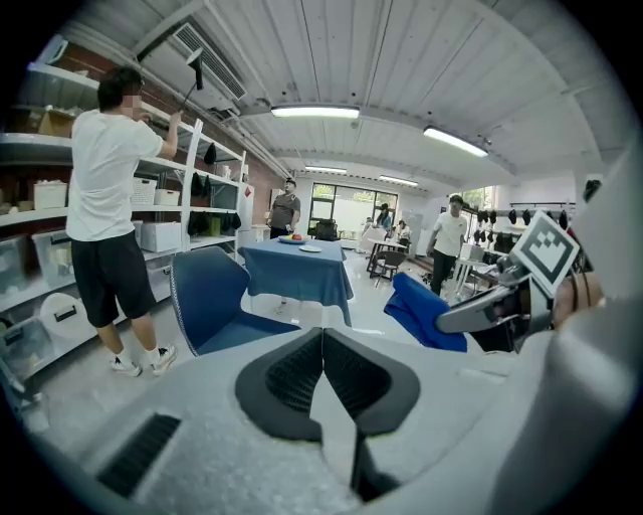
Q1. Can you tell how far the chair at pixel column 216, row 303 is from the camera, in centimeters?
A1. roughly 59.5 cm

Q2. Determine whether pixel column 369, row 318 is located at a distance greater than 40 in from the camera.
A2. yes

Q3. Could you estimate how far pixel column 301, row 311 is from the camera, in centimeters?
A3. roughly 165.5 cm

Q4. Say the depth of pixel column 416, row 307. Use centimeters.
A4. roughly 17.9 cm

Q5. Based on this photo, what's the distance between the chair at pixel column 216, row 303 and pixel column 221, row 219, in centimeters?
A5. roughly 203.0 cm

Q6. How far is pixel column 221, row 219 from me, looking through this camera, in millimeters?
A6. roughly 2119 mm

